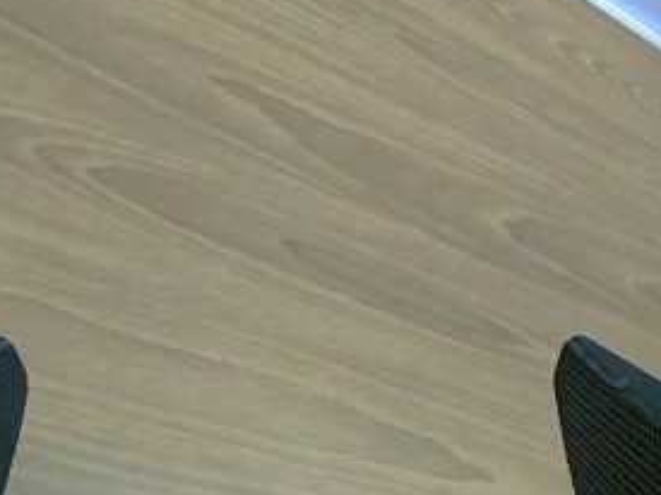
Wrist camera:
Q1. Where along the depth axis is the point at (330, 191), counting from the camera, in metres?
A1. 0.468

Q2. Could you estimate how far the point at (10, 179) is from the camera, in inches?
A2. 14.6

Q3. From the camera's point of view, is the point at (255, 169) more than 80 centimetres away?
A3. no

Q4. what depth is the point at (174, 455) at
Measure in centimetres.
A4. 36.2

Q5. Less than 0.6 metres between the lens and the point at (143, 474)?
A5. yes

